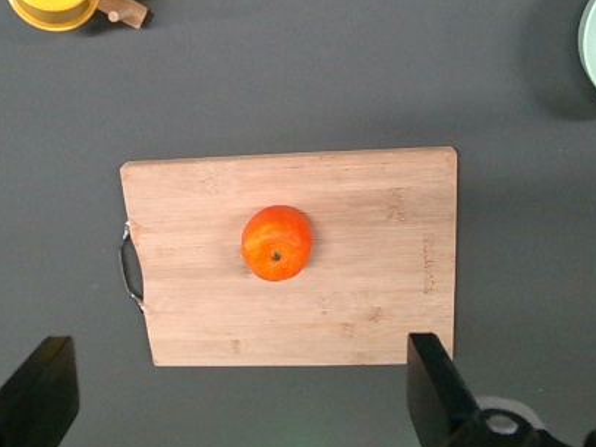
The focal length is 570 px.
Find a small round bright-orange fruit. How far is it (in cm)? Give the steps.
Pixel: (277, 242)
Endpoints: (276, 205), (276, 280)
Apparent size = 280 − 205 = 75 px
Physical size ≈ 7.1 cm
Distance = focal length × physical size / apparent size = 570 × 7.1 / 75 = 54.0 cm
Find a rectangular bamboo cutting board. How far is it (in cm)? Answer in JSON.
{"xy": [363, 298], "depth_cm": 58.9}
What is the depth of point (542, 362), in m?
0.61
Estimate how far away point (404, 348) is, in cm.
60.3
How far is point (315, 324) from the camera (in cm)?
60.4
